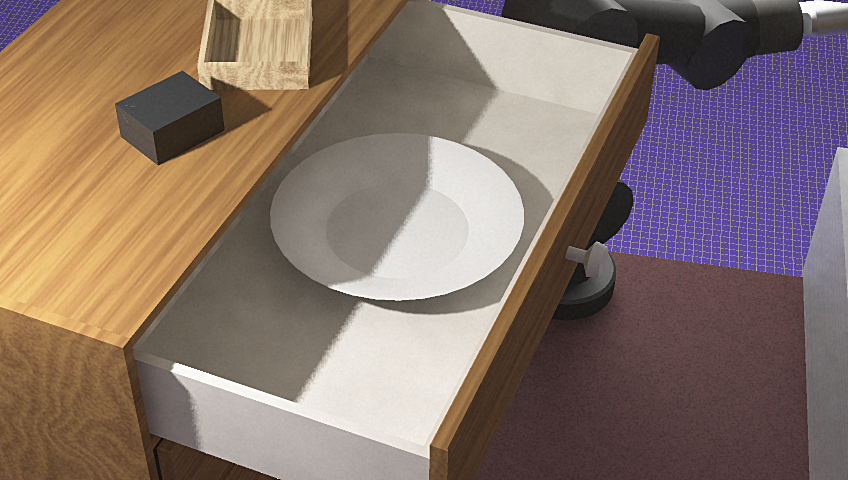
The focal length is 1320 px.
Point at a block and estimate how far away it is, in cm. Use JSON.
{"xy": [170, 117], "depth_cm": 96.4}
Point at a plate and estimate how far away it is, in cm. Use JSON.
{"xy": [397, 216], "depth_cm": 107.9}
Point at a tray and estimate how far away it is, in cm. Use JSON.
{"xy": [256, 45], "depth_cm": 108.5}
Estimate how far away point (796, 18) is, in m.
1.608
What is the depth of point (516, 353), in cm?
91.0
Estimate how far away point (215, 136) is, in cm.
99.9
